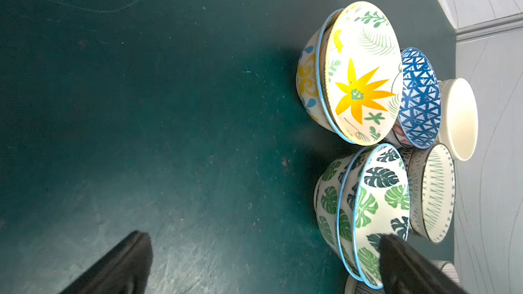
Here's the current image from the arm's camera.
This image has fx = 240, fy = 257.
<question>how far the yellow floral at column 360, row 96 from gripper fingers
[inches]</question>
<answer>8.1 in</answer>
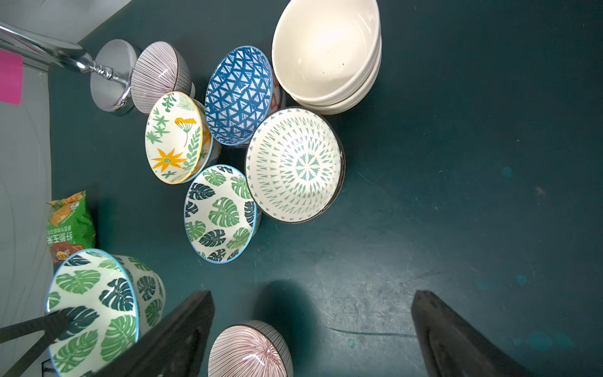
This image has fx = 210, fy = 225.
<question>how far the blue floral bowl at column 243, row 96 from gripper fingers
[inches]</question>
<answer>11.4 in</answer>
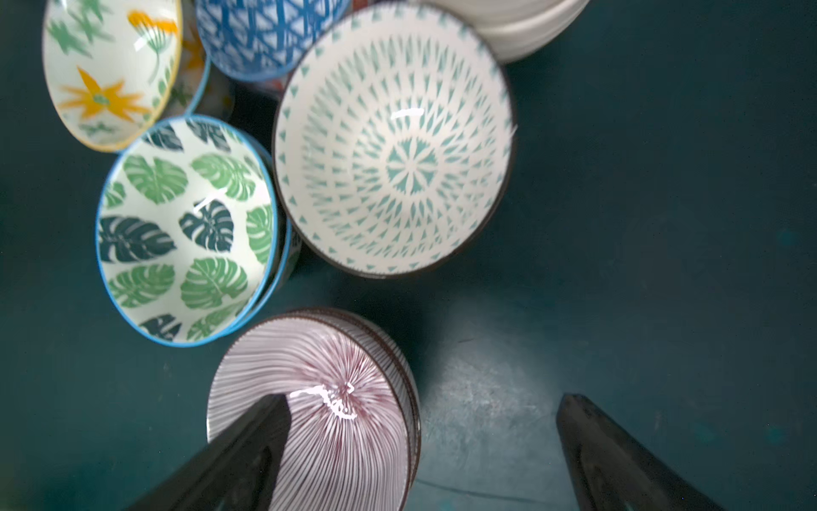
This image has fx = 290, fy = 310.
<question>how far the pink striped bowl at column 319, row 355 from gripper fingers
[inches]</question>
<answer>3.6 in</answer>
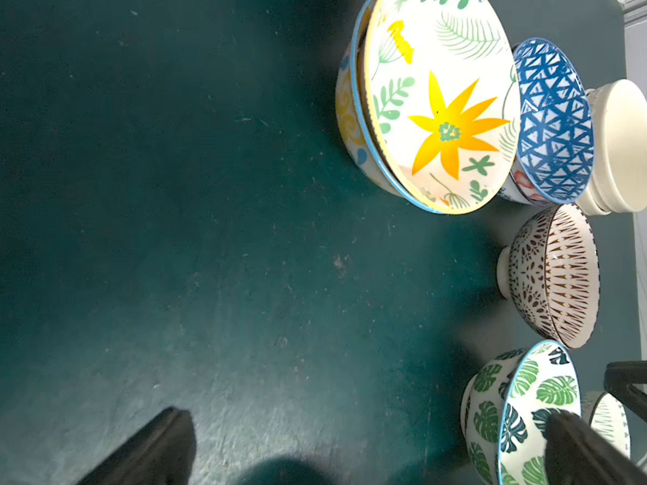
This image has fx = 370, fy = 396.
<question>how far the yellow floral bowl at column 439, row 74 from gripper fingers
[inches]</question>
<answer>7.9 in</answer>
